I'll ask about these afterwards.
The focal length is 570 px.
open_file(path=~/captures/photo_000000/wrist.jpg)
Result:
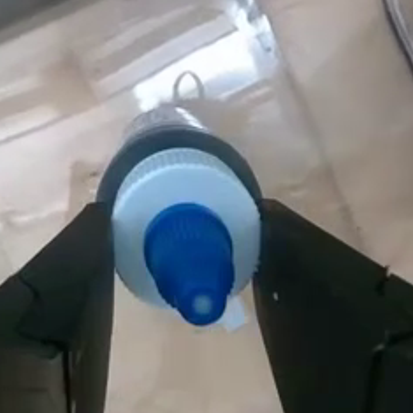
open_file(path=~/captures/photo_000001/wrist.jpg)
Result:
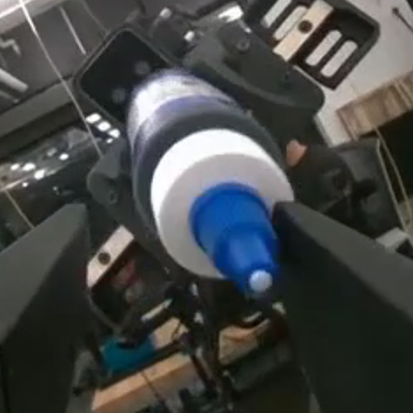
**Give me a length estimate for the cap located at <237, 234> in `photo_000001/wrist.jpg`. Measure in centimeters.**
It's 2.0 centimetres long.

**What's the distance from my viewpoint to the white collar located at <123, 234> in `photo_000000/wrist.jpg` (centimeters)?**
Looks like 9.5 centimetres.

